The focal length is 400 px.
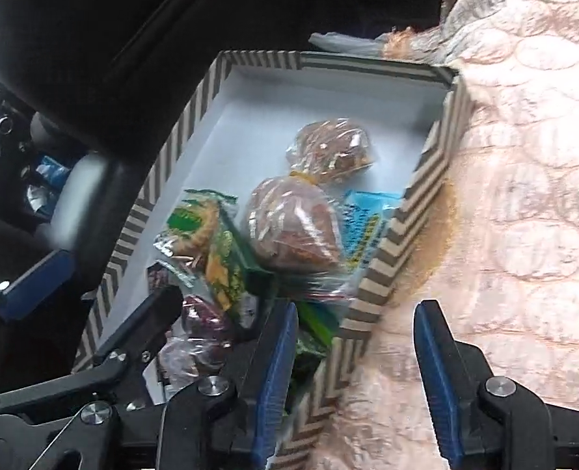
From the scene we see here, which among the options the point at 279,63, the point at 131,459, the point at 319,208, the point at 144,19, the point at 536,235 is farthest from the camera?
the point at 144,19

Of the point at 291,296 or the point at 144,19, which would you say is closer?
the point at 291,296

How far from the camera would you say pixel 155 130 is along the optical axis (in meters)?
0.398

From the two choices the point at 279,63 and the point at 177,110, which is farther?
the point at 177,110

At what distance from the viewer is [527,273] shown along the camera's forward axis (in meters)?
0.153

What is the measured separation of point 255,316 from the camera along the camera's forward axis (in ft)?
0.637

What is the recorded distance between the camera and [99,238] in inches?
14.18

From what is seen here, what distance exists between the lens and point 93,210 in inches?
14.59

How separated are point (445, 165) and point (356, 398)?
5.09 inches

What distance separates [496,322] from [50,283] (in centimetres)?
23.1

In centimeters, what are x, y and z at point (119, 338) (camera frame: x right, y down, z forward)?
(-6.7, 4.0, 14.2)

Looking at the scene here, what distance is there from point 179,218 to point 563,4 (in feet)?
1.014

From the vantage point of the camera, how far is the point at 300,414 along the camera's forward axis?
17.7 centimetres

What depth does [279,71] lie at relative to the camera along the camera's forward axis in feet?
0.970

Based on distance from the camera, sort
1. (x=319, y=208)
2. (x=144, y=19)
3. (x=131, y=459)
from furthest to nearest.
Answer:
(x=144, y=19) → (x=319, y=208) → (x=131, y=459)

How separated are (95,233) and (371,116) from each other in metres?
0.279

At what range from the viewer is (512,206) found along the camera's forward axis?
0.168m

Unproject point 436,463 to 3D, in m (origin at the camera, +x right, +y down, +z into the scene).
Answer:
(0.060, 0.103, 0.148)

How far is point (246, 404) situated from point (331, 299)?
0.362ft

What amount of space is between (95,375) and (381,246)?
13.1 cm

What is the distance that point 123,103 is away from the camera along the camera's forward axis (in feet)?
1.200

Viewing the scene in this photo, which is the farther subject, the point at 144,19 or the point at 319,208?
the point at 144,19

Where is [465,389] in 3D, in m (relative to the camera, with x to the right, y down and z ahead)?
(0.037, 0.034, 0.076)
